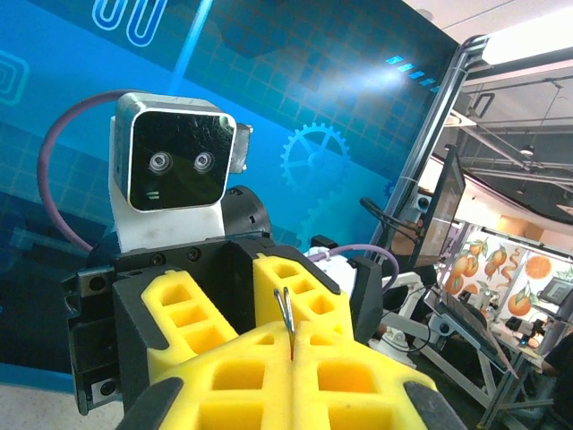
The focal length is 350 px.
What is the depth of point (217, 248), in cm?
16.0
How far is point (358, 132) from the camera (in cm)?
73.9
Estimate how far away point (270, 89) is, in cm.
66.6
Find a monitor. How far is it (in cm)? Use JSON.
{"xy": [558, 288], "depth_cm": 359.7}
